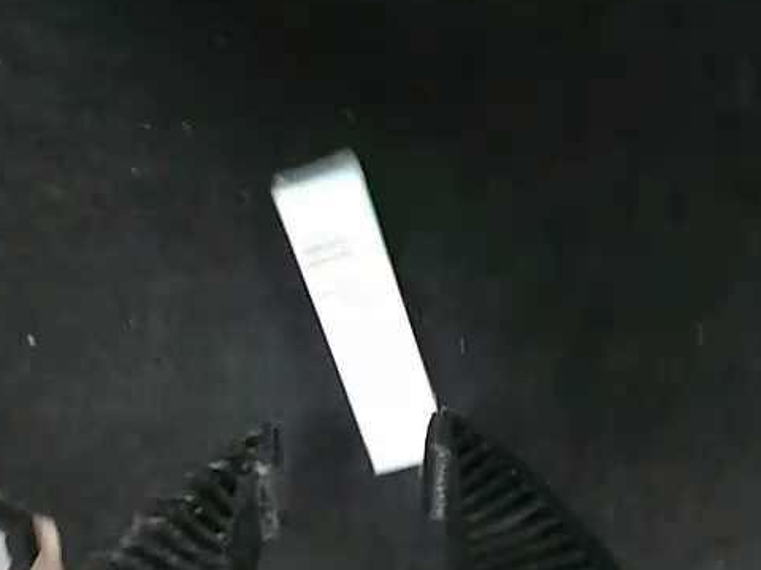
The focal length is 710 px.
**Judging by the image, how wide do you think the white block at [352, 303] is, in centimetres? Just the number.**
1.7

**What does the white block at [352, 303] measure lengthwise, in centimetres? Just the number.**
6.8

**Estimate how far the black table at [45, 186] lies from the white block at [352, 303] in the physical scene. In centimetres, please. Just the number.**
6.1

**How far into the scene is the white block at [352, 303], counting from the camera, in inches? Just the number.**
5.5

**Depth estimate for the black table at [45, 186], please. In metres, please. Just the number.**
0.133

